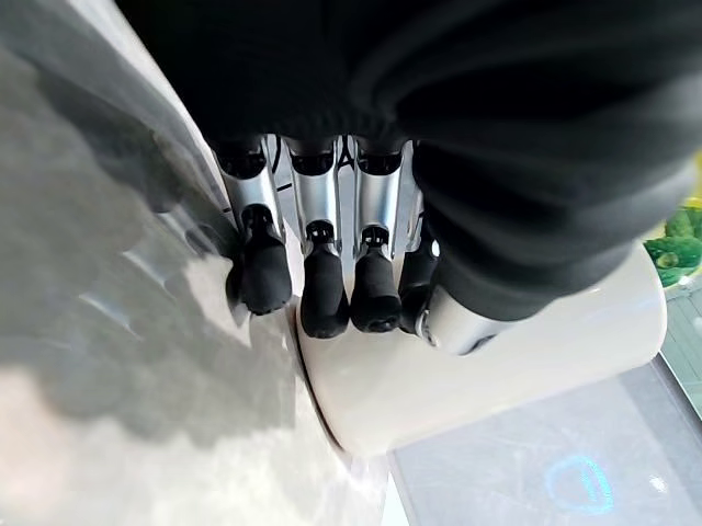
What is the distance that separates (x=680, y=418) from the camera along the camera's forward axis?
0.383 m

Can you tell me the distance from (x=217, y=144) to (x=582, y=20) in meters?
0.096

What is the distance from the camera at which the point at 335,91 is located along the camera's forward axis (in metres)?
0.063

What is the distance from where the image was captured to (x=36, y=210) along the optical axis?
2.09 inches

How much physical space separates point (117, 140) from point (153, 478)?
7.0cm

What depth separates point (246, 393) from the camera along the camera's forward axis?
0.332 feet

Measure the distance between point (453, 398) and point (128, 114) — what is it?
156 millimetres

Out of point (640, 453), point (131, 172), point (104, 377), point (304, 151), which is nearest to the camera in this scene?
point (104, 377)

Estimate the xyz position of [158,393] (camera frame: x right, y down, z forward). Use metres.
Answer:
(-0.039, 0.021, 0.067)

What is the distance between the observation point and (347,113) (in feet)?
0.223

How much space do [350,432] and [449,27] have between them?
16.5cm

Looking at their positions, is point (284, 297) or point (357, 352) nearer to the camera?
point (284, 297)

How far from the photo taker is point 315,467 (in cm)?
14.1

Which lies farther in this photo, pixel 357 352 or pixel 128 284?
pixel 357 352

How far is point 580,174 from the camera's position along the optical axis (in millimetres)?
46

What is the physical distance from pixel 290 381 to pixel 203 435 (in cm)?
6.6

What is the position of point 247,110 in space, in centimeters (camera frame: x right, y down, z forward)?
(-2.3, -3.6, 7.1)

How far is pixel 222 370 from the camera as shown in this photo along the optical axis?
0.302 feet

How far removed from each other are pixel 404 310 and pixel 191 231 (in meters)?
0.076

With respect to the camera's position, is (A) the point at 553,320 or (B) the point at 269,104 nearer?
(B) the point at 269,104

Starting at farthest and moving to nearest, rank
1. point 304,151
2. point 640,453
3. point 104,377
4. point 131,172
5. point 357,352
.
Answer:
point 640,453 > point 357,352 > point 304,151 > point 131,172 > point 104,377

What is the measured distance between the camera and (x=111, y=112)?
0.076 meters

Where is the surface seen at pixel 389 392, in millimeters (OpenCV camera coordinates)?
(15, 51, 160)
